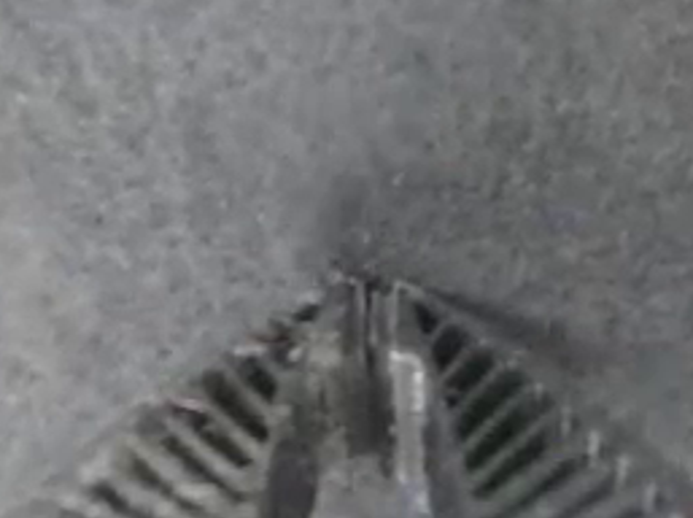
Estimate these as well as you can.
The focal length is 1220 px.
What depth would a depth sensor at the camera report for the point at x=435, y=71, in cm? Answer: 10.9 centimetres.
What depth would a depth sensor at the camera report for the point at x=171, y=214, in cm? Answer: 11.7 centimetres.
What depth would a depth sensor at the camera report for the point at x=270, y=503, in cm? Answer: 9.8 centimetres.
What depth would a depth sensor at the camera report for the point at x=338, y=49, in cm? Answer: 10.9 centimetres.
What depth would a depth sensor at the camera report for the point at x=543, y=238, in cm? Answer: 11.3 centimetres.
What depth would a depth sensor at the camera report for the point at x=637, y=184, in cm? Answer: 11.0 centimetres.
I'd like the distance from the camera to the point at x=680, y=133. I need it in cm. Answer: 10.8 centimetres.
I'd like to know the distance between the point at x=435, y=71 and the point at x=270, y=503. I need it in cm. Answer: 4.0 centimetres.
